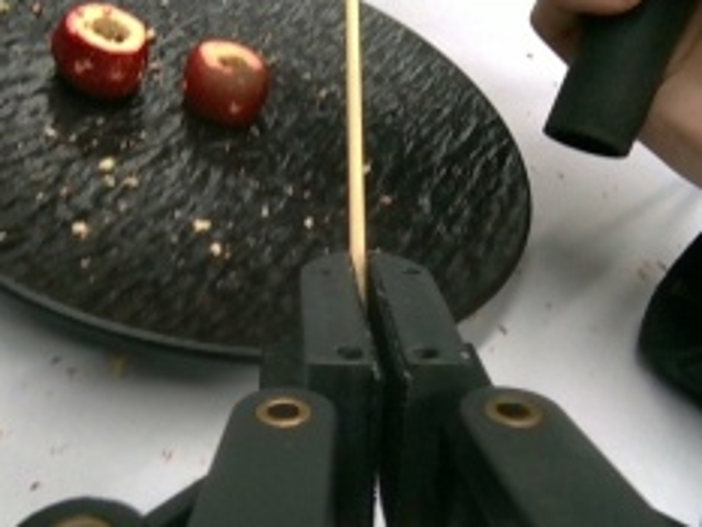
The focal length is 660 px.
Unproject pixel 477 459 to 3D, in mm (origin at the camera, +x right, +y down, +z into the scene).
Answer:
(12, 20, 67)

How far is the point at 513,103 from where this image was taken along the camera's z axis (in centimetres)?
31.6

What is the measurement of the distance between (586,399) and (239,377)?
0.104 meters

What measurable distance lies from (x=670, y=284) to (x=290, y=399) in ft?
0.625

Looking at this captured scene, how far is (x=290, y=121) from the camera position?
23.3cm

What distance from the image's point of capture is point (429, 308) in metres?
0.088

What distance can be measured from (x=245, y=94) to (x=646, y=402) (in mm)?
157

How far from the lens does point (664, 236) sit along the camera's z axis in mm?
275

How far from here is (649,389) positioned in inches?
8.27

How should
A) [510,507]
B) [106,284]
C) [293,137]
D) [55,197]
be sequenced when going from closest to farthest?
[510,507] → [106,284] → [55,197] → [293,137]

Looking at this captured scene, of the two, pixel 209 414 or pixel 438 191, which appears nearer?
pixel 209 414

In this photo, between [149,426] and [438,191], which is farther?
[438,191]

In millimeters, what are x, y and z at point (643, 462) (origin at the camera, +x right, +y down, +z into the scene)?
(81, 55, 189)

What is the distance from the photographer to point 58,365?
149 millimetres

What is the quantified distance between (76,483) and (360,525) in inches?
3.16

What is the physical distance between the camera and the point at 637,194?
29.2 centimetres

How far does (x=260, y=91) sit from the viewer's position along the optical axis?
0.216 meters

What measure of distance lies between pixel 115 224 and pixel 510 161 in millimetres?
138

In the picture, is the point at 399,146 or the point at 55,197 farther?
the point at 399,146

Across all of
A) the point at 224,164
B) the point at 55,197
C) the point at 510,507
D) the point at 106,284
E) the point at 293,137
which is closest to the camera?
the point at 510,507

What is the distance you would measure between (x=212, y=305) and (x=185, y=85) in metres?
0.094

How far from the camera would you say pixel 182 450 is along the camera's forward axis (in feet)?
0.477

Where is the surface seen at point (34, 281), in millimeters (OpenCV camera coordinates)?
(-69, 4, 137)
